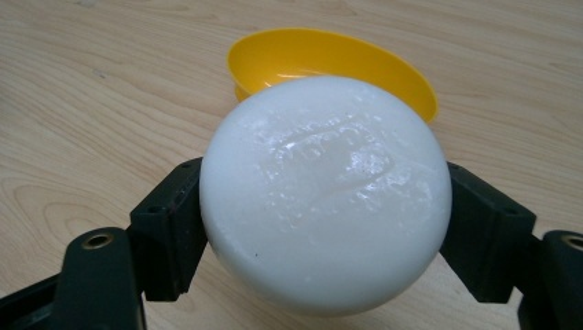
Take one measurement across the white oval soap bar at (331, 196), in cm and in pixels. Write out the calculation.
True size ~ 6.4 cm
Opposite edges: (200, 196), (450, 196)
Size in the image = 450 - 200 = 250 px
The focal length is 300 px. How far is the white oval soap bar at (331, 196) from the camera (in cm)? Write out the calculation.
Depth = focal length * true size / size in the image = 300 * 6.4 / 250 = 7.7 cm
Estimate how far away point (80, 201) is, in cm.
19.7
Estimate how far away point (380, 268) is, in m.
0.07
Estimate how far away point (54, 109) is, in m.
0.24
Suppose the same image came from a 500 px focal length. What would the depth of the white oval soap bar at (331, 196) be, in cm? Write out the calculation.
Depth = focal length * true size / size in the image = 500 * 6.4 / 250 = 12.8 cm
